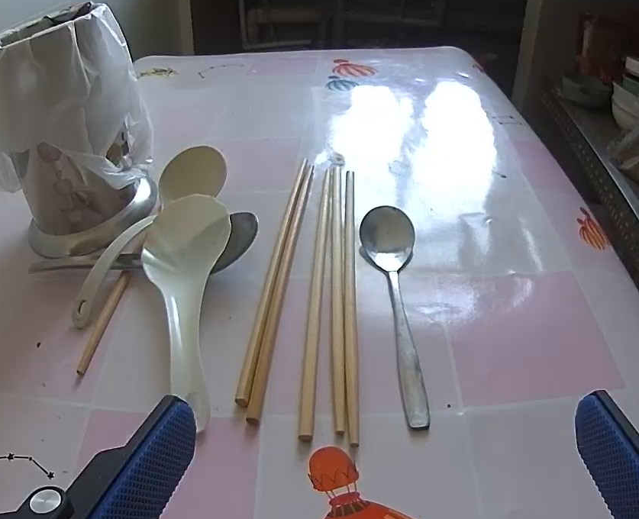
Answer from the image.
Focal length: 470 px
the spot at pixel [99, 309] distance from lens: 28.2 centimetres.
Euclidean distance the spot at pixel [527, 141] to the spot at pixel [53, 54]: 43.0 centimetres.
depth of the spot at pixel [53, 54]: 24.0 centimetres.
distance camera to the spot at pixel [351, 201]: 35.9 centimetres.
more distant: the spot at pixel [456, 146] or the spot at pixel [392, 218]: The spot at pixel [456, 146].
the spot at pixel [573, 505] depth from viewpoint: 16.7 centimetres.
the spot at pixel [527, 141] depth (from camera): 43.8 centimetres.
